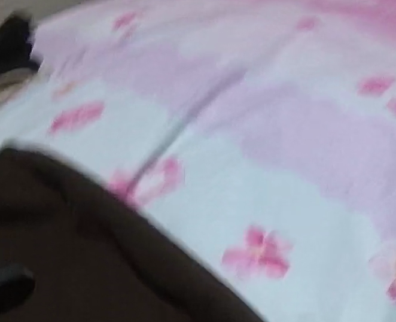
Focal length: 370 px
How much farther from the viewer is pixel [327, 121] than pixel [192, 229]? Tell me briefly.
=> By about 9.6 centimeters.
How much farther from the viewer is pixel [327, 127] than pixel [195, 209]? Tell me briefly.
=> By about 6.9 centimeters.
How much farther from the viewer is pixel [47, 123] than pixel [194, 281]? Tell me briefly.
=> By about 22.5 centimeters.
Give me the depth of pixel [6, 226]. Answer in a sentence.
=> I'd say 29.4 centimeters.
Let me check the distance from pixel [192, 229] to pixel [194, 281]. Tell me briefly.
=> Approximately 6.3 centimeters.
How far apart are pixel [195, 209] and pixel [47, 123] in real space, point to point? Tell me briefly.
=> Roughly 25.5 centimeters.
